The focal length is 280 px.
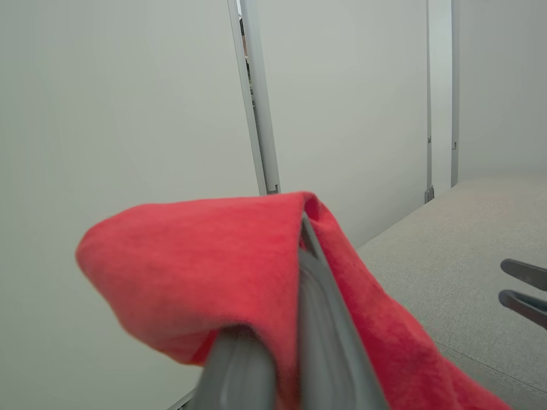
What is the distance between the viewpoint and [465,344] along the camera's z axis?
1.221 feet

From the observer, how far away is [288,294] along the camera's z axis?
0.065 meters

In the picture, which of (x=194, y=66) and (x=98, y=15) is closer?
(x=98, y=15)

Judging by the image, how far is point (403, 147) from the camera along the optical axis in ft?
4.004

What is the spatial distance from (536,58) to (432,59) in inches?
14.16

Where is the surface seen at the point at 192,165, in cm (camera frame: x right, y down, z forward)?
(-17.8, -8.7, 63.1)

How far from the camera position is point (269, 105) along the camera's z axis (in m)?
0.732

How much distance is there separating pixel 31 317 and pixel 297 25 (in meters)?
0.870

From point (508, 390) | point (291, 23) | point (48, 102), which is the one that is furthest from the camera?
point (291, 23)

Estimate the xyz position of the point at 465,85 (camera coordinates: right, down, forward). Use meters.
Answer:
(0.757, -0.474, 1.020)

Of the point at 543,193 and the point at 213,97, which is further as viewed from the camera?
the point at 543,193

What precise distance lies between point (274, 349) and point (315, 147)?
0.848 m

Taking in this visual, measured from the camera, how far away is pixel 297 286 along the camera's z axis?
68 millimetres

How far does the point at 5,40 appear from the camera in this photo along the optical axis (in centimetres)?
41.0

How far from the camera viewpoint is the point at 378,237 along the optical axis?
71.7 centimetres

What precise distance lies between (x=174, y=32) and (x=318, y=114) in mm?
452

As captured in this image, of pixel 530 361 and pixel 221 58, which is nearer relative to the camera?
pixel 530 361

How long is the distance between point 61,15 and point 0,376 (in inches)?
23.72

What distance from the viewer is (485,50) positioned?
92.8 centimetres

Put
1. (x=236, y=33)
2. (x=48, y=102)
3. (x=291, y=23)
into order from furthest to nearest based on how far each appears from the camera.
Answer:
(x=291, y=23) → (x=236, y=33) → (x=48, y=102)

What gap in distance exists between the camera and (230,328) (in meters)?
0.061

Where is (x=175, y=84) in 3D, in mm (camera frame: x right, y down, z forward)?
(-200, -249, 578)

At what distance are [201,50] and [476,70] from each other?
3.335 ft
